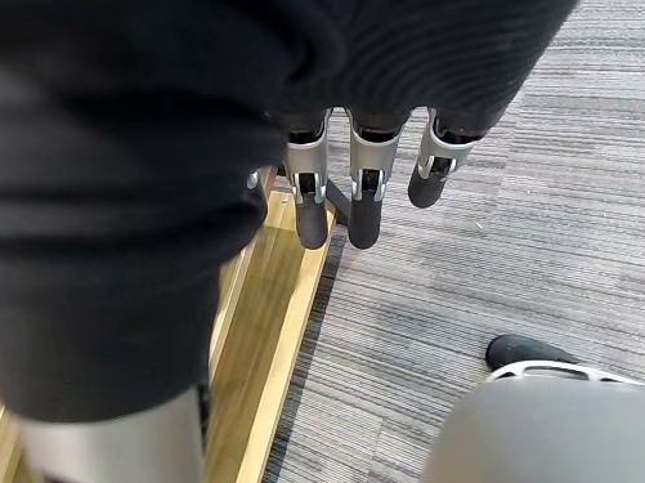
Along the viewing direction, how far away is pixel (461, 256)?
548 mm
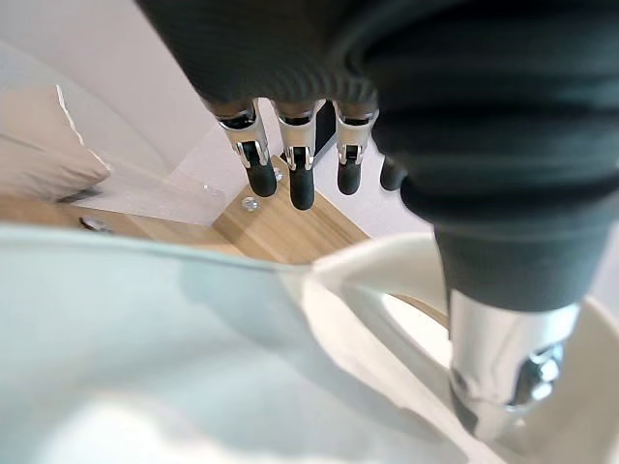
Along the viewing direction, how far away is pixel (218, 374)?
68 mm
